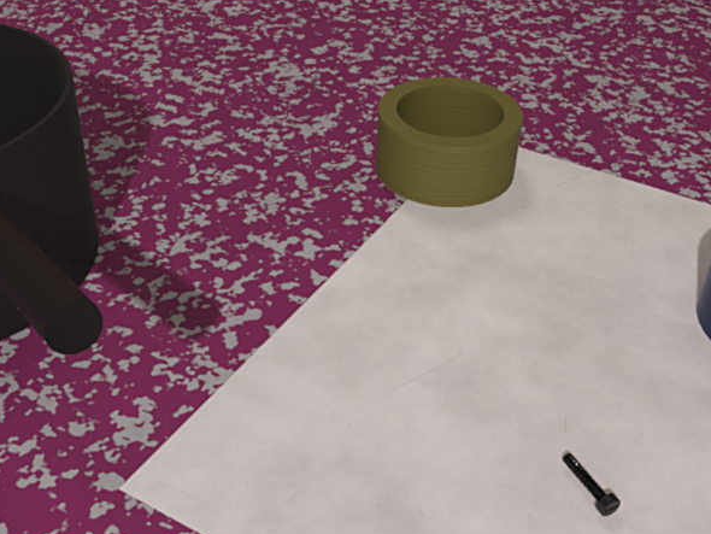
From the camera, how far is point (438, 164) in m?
0.612

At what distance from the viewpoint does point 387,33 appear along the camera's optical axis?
860mm

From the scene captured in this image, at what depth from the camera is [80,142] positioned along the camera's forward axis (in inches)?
21.13

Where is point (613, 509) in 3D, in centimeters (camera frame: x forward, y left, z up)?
(42.7, -12.3, -11.5)

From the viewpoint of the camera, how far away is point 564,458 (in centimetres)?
44.8

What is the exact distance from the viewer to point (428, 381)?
49.8cm

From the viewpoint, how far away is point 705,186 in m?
0.662

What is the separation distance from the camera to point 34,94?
596 mm

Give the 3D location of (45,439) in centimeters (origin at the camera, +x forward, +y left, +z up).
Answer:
(46.1, 15.8, -8.8)

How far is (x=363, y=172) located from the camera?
0.666m

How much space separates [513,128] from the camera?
0.624 metres

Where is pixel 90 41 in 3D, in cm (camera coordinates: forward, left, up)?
(83.0, 23.9, 20.4)
